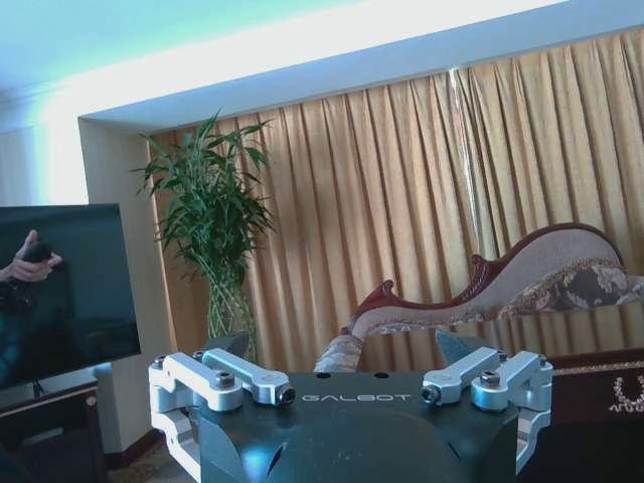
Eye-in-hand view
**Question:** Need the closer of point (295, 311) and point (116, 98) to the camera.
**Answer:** Point (116, 98)

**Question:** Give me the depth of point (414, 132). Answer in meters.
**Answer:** 3.0 meters

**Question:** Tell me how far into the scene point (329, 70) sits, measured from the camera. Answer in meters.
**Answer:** 2.5 meters

